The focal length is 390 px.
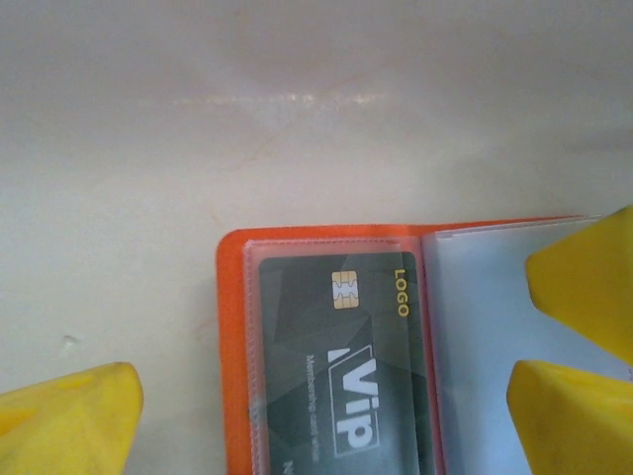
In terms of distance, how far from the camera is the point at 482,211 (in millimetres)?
150

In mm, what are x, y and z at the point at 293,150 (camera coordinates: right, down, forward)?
(-9, -32, 143)

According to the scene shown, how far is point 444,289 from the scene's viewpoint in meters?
0.13

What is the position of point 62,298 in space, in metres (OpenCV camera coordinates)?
(-0.083, 0.020, 0.126)

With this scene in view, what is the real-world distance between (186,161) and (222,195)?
1.7 centimetres

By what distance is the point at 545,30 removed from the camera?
0.17 meters

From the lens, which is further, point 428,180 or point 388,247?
point 428,180

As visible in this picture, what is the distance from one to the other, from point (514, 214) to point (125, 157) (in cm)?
14.6

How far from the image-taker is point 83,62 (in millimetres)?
138

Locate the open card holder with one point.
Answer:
[234, 328]

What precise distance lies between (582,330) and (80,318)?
0.468ft

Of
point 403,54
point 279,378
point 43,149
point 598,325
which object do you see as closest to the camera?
point 598,325

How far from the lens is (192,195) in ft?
0.45

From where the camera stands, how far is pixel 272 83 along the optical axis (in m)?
0.15

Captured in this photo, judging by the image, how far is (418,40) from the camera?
15.7 cm

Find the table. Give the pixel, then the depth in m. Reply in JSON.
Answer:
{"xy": [199, 119], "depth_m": 0.140}

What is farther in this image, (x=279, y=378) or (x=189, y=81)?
(x=189, y=81)

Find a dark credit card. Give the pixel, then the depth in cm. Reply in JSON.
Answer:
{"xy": [331, 328], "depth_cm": 11.3}

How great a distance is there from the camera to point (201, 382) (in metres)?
0.13

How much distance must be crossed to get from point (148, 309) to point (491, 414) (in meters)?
0.12
